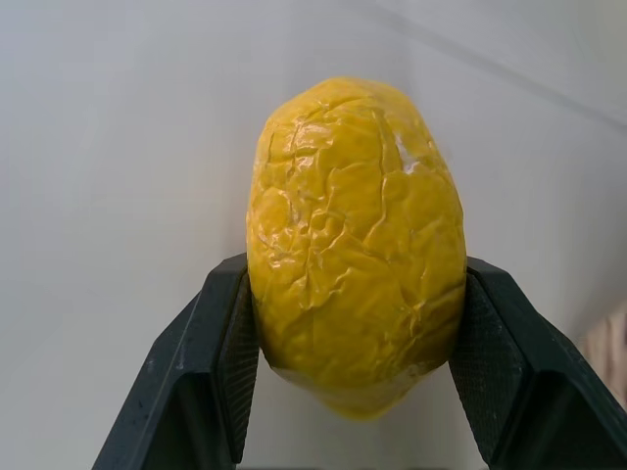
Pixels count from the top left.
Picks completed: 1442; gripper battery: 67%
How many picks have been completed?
1442 picks
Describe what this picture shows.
A wrinkled, shiny yellow object that looks like a lemon sits between two dark gripper fingers above a plain pale surface.
Estimate how far from the lens the small yellow lemon @ [359, 245] is. (Unit: m)
~0.07 metres.
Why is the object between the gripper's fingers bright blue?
It isn't blue; it's yellow.
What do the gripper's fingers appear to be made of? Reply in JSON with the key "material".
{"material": "plastic"}
How far is the surface at [209, 400] from me, looking through this camera, in m?
~0.06 metres.
